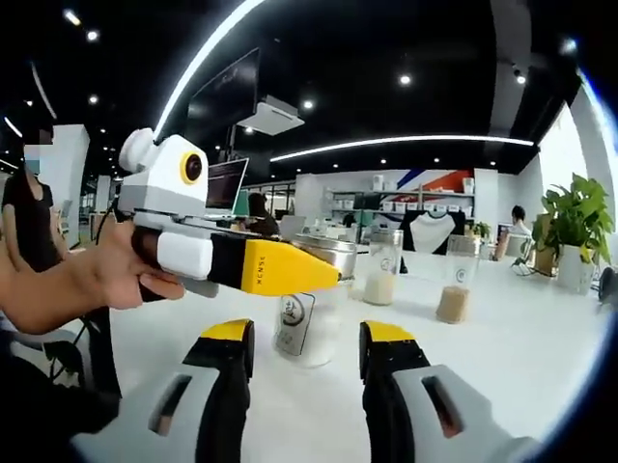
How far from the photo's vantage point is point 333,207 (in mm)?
5829

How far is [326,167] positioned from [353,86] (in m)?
3.490

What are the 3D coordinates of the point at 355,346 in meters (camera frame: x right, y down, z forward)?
(0.050, 0.119, 0.181)

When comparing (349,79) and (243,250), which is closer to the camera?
(243,250)

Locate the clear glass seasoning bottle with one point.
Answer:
(311, 322)

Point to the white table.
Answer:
(521, 357)

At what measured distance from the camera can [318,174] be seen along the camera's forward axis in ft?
19.797

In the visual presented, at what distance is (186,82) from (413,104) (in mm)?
3386

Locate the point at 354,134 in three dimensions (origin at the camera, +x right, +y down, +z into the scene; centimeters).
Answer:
(105.6, -214.0, 407.6)

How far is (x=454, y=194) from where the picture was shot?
3774 millimetres

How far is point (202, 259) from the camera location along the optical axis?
9.0 centimetres

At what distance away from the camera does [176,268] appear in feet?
0.291

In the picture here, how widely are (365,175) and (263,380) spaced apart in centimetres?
588.1

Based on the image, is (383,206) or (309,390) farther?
(383,206)

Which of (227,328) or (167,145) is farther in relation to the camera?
(167,145)

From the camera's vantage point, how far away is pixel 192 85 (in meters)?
2.293

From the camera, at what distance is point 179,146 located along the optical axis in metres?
0.124

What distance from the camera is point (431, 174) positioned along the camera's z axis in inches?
172.45

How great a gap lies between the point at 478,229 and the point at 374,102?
259.2 centimetres
